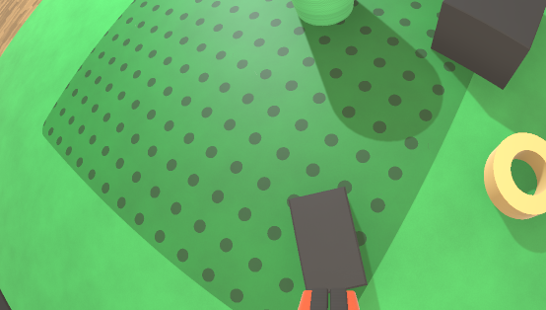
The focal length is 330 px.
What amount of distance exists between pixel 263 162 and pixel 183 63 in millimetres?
131

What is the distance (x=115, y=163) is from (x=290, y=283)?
0.607 ft

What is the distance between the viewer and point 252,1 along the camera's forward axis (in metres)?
0.304

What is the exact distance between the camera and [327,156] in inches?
9.08

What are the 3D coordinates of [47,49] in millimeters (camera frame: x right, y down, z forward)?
(-325, -151, 387)

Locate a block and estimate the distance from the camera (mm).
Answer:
(327, 240), 189 mm

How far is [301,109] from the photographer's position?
249 mm

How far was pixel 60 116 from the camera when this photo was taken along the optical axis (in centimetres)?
32.4

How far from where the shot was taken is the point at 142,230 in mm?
248

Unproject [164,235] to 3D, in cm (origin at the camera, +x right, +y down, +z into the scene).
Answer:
(-8.5, 6.0, 24.2)

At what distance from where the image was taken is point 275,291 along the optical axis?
8.17 inches

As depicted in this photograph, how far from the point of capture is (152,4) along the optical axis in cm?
34.6

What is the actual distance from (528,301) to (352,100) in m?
0.195

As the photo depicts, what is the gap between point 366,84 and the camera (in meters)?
0.243

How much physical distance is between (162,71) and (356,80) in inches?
7.06

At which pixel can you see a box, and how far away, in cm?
[495, 11], 17.8 cm
